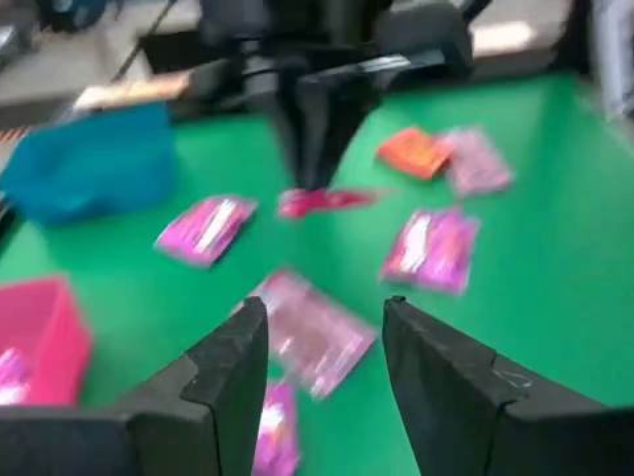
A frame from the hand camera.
Q: If a tool sweeps the paler translucent pink packet near (429, 259) rightward in the camera image, does the paler translucent pink packet near (429, 259) get closer to the pale pink packet near (197, 237)?
(a) yes
(b) no
A: b
Q: Imagine looking back at the camera from the far side of the scene. Would the paler translucent pink packet near (429, 259) be on your left or right compared to the pale pink packet near (197, 237)?
(a) left
(b) right
A: a
